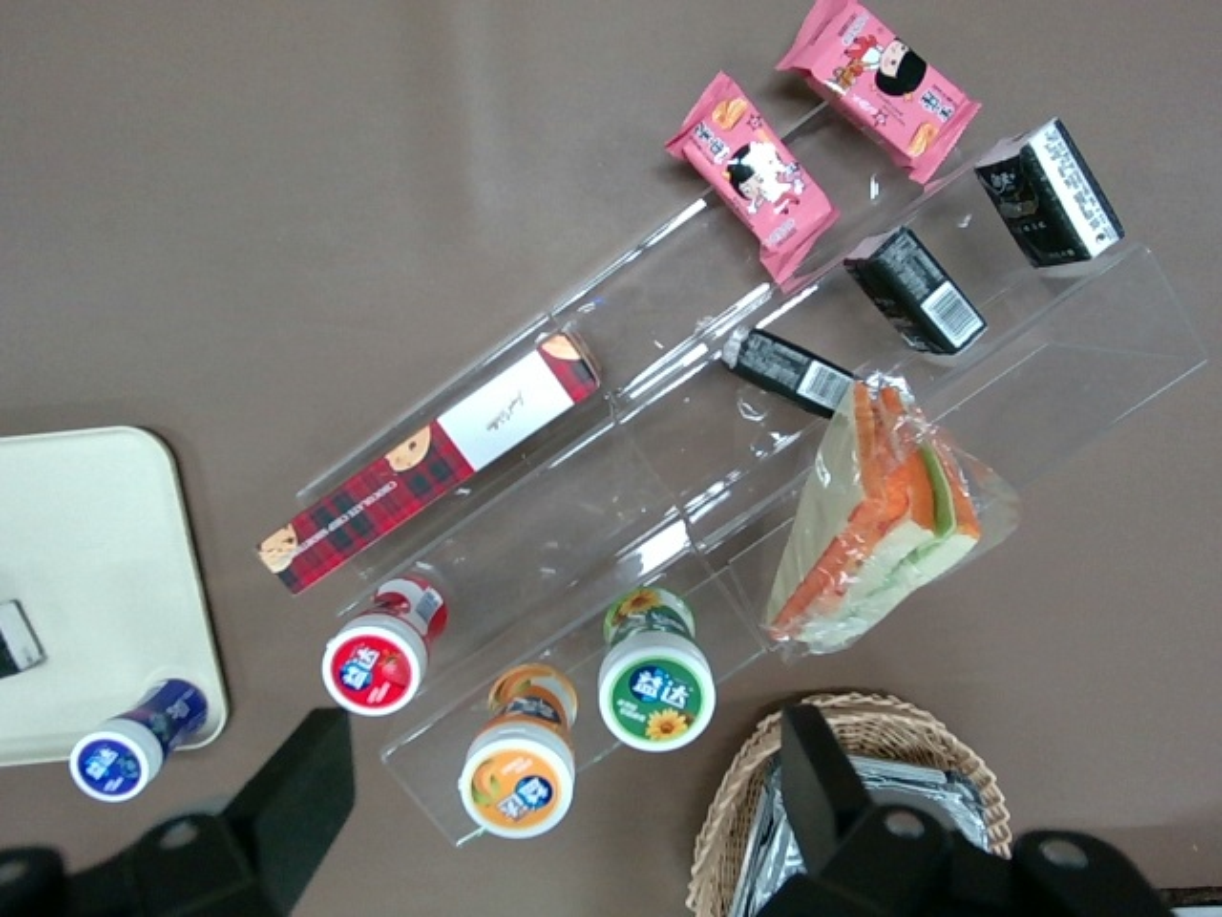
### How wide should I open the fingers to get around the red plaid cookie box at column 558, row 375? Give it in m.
0.040m

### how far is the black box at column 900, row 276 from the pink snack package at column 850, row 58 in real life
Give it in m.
0.156m

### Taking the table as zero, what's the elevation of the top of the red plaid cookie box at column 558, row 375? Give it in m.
0.111m

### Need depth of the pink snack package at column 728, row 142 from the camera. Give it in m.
0.452m

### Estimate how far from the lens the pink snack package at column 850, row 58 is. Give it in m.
0.445m

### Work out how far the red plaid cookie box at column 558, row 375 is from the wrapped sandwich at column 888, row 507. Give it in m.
0.207m

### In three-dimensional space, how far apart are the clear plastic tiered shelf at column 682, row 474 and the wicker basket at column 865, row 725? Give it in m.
0.234m

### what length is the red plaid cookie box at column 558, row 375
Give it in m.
0.237m

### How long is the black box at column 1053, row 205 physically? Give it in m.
0.076m

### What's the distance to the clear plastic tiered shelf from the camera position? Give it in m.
0.559m

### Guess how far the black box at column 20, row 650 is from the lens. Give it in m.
0.570m

